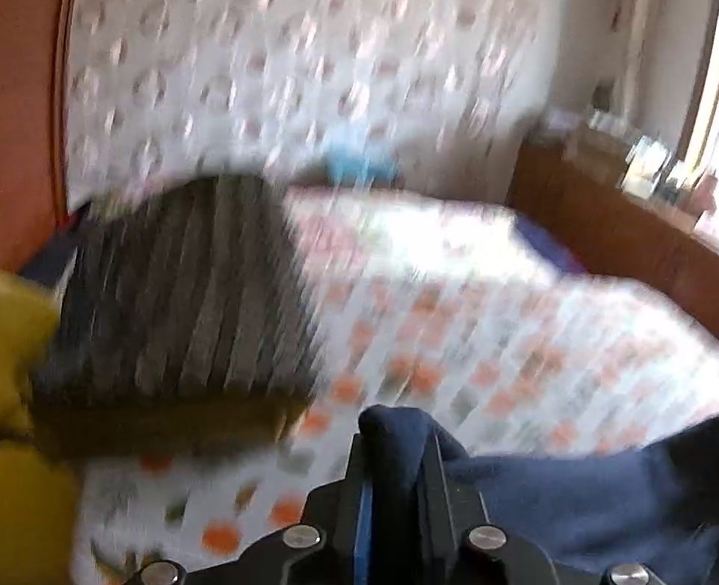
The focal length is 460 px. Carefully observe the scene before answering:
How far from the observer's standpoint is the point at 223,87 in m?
1.846

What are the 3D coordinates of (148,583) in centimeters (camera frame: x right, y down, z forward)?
(-3.7, 4.8, 6.1)

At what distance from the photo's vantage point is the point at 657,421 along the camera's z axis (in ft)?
1.073

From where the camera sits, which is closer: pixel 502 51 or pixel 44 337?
pixel 44 337

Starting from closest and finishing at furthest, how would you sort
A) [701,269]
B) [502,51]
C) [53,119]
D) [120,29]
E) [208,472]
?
1. [208,472]
2. [53,119]
3. [701,269]
4. [120,29]
5. [502,51]

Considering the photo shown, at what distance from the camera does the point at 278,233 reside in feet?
1.182

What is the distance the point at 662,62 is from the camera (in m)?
1.765

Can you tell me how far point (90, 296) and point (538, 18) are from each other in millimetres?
2456

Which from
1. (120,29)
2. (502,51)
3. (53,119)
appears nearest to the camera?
(53,119)

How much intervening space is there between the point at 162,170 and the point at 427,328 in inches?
75.37

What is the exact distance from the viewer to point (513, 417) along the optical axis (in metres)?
0.313

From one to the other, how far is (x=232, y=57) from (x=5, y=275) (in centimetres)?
143.5

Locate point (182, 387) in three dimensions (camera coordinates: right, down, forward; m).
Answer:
(-0.088, 0.045, 0.215)

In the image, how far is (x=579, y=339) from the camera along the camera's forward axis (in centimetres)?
43.1

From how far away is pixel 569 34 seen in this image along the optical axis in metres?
2.028

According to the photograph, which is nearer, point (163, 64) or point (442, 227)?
point (442, 227)

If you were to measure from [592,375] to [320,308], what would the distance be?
0.252 meters

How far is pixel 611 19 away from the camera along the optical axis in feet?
6.339

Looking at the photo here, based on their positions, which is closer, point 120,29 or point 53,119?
point 53,119

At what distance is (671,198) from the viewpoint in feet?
5.537

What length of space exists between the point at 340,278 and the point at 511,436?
9.21 inches

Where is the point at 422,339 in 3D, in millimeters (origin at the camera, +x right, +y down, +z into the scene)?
(53, 39, 386)

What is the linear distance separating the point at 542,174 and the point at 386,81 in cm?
89.6
